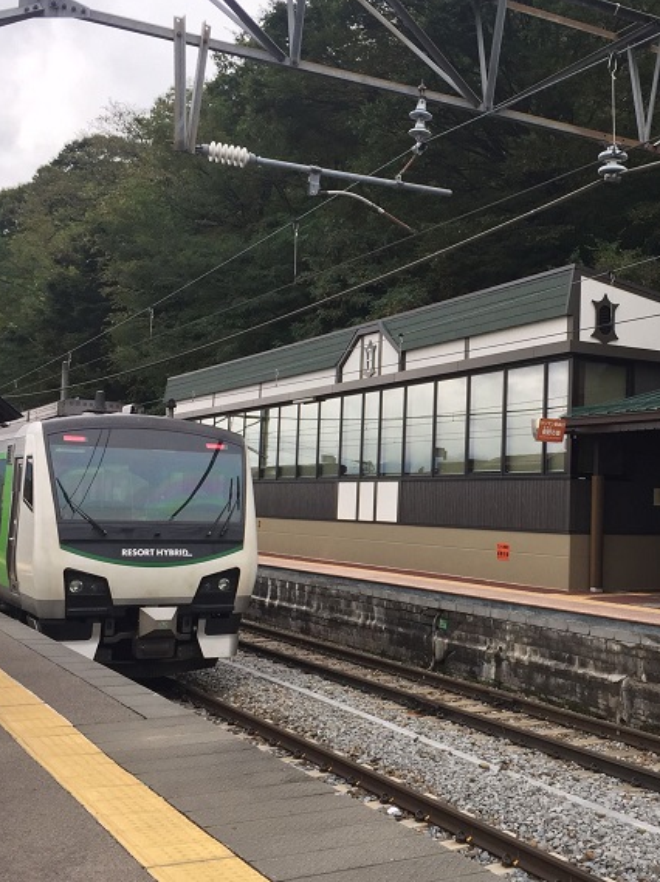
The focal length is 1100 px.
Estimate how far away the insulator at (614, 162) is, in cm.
1032.8
